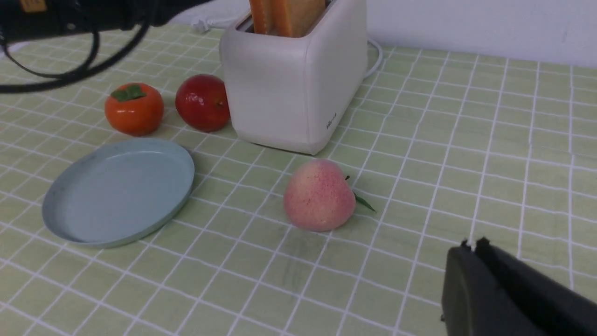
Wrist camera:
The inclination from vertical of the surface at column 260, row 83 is 3°.
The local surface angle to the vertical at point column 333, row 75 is 1°.
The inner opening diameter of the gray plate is 18 centimetres.
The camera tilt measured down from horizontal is 42°.
